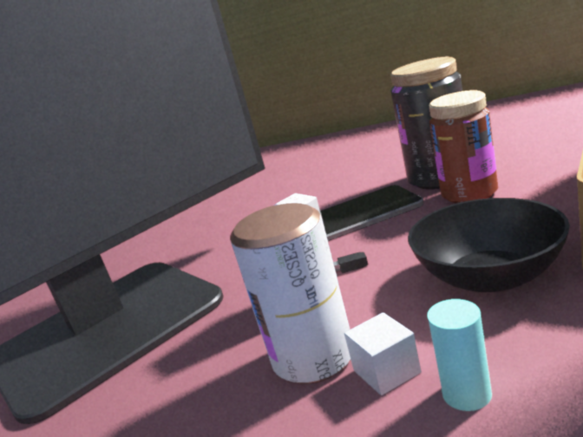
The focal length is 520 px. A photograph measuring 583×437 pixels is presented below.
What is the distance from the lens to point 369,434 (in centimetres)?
33.2

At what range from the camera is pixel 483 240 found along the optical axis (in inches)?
19.40

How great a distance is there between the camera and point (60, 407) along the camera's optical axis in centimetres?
42.8

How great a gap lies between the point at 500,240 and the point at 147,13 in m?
0.40

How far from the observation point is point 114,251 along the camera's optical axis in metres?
0.74

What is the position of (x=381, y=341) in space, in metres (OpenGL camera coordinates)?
(0.060, -0.083, -0.358)

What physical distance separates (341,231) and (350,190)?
0.465 feet

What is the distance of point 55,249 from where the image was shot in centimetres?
48.6

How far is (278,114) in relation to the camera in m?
1.04

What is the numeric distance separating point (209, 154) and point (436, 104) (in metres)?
0.25

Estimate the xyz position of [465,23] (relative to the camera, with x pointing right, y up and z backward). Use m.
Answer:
(0.294, 0.330, -0.907)

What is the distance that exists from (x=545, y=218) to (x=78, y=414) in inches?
16.63

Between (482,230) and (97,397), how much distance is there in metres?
0.37

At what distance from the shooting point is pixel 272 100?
103.2 centimetres

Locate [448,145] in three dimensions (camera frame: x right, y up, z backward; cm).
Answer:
(16.7, 7.8, -57.1)

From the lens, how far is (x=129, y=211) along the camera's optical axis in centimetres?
53.1

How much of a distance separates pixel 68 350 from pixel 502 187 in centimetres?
49.9

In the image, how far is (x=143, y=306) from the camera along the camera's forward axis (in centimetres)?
54.3
